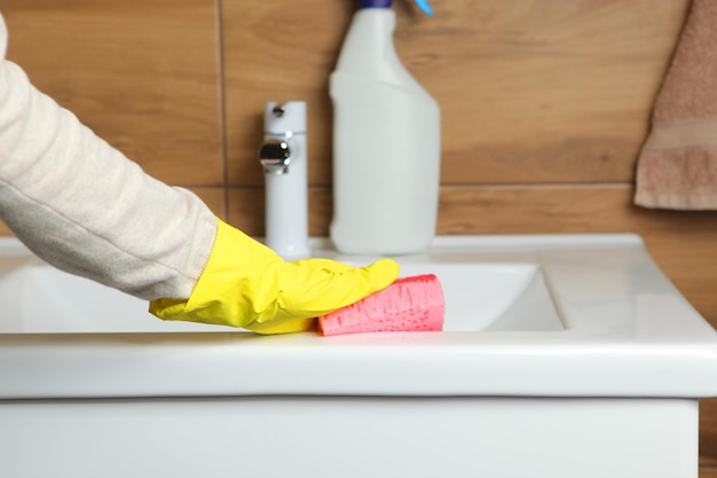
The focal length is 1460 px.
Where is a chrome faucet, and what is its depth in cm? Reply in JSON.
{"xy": [285, 178], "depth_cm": 169.5}
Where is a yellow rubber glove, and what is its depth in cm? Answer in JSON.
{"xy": [270, 287], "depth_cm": 122.3}
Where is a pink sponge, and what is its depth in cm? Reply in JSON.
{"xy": [392, 310], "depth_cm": 131.4}
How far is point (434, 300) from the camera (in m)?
1.329
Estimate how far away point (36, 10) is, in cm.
177.5
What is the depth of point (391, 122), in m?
1.668
